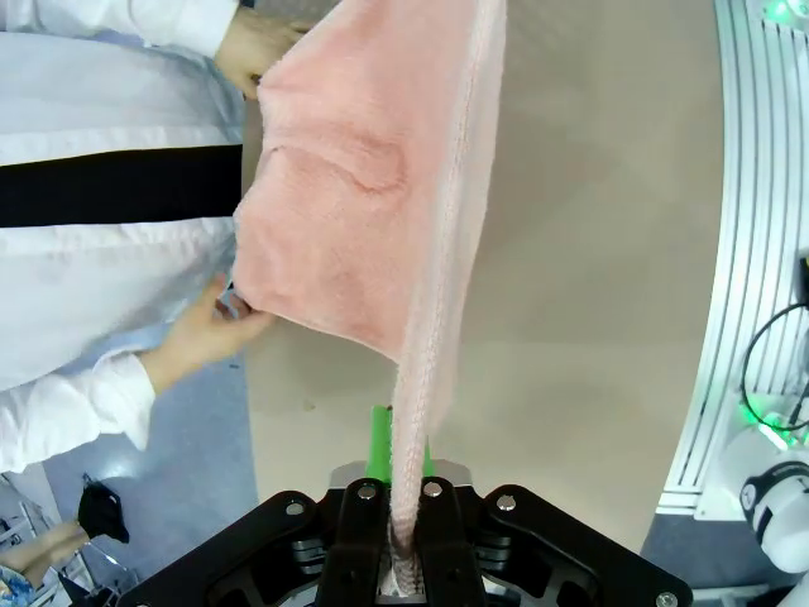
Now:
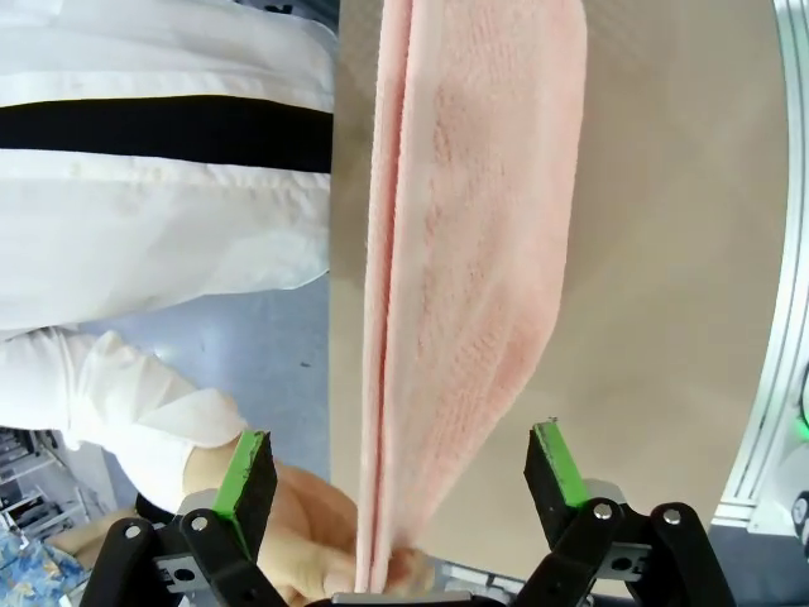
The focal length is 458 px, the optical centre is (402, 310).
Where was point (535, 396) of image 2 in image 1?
[462, 392]
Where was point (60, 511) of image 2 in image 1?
[7, 527]
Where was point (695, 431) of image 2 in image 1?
[632, 422]
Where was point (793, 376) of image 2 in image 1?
[733, 361]
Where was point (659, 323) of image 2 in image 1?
[589, 312]
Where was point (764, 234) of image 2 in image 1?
[698, 219]
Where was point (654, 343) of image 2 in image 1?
[584, 333]
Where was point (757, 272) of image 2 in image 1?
[692, 258]
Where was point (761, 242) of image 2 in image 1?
[695, 227]
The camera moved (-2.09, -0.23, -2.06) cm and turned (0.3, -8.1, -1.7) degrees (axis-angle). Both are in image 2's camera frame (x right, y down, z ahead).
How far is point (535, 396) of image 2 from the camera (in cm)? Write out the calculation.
Same point in image 1: (462, 392)
Lens distortion: small
Corrected for the turn = (462, 392) rotated by (-0.3, 8.1, 1.7) degrees = (527, 400)
Parallax in x = 527 − 535 = -8 px, too small to triangulate
Depth ≈ 56.3 cm
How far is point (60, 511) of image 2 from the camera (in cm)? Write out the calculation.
Same point in image 1: (7, 527)
Lens distortion: too large to triangulate
Depth ≈ 353.8 cm
